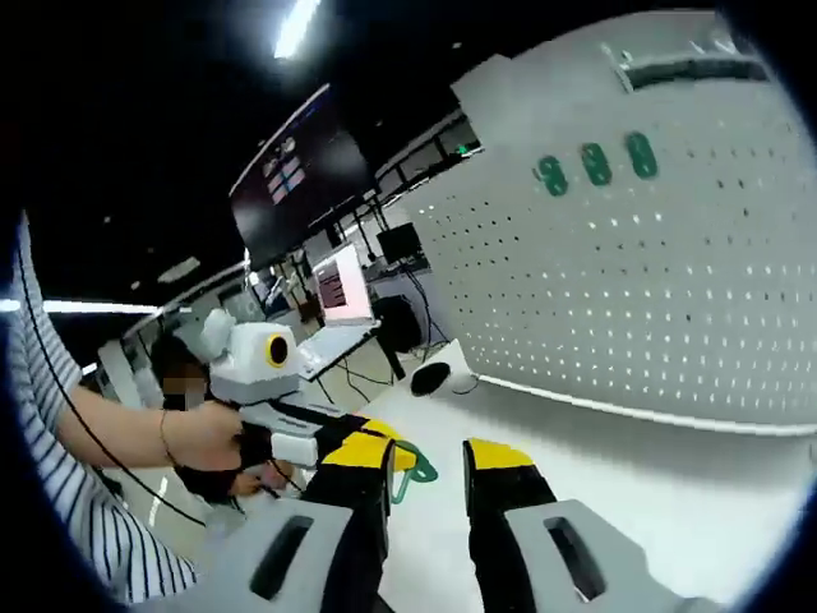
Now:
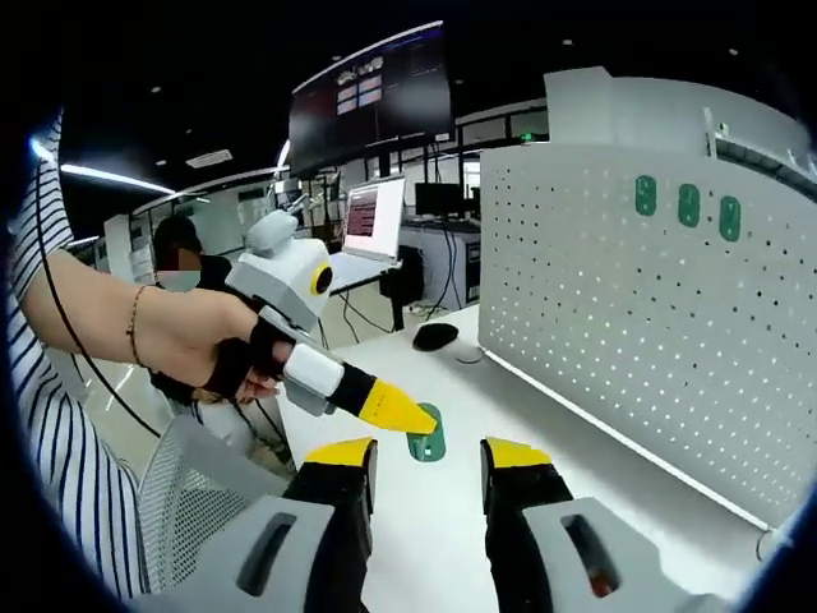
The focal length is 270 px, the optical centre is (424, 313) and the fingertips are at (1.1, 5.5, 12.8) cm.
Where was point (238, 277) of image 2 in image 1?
[215, 385]
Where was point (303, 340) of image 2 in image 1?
[277, 429]
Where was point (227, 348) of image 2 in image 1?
[238, 438]
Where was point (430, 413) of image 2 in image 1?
[410, 449]
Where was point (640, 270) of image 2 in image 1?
[579, 250]
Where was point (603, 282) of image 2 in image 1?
[551, 276]
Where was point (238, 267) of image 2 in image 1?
[212, 376]
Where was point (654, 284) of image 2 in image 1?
[596, 257]
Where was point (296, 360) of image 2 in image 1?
[278, 448]
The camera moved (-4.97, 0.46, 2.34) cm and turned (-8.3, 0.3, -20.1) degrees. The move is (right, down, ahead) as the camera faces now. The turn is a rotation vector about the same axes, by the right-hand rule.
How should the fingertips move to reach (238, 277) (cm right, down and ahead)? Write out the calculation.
Match in image 1: (215, 385)
Lens distortion: too large to triangulate
Depth ≈ 15.7 cm
Right of the camera ≈ -13.2 cm
Down from the camera ≈ -2.5 cm
From the fingertips = (right, down, depth) - fingertips = (-13.2, -2.5, 15.7) - (1.1, 5.5, 12.8) = (-14.3, -8.0, 2.9) cm
If I closed now, would that point be between the fingertips? no
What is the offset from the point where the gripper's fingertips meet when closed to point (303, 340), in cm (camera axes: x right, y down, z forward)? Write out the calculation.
Match in image 1: (277, 429)
Lens distortion: too large to triangulate
Depth ≈ 14.7 cm
Right of the camera ≈ -7.1 cm
Down from the camera ≈ 1.6 cm
From the fingertips = (right, down, depth) - fingertips = (-7.1, 1.6, 14.7) - (1.1, 5.5, 12.8) = (-8.2, -3.9, 1.9) cm
If I closed now, would that point be between the fingertips? no
